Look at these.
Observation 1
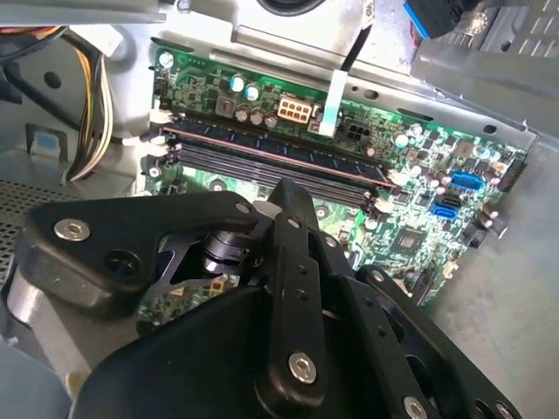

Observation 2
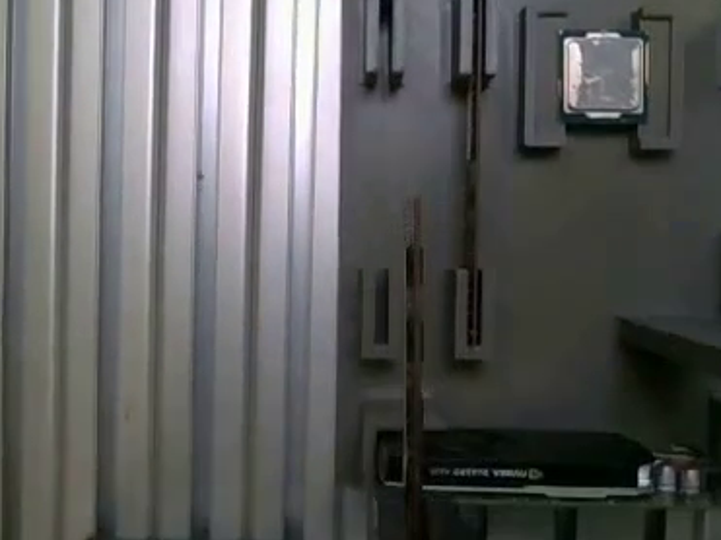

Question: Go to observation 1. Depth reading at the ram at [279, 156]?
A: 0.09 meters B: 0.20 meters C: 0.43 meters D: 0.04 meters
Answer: B

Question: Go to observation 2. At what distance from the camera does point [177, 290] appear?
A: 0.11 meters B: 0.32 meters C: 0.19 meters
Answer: B

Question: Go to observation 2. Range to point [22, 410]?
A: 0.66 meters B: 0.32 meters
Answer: B

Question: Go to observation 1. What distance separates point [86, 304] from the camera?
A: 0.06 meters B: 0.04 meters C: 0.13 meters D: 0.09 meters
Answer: A

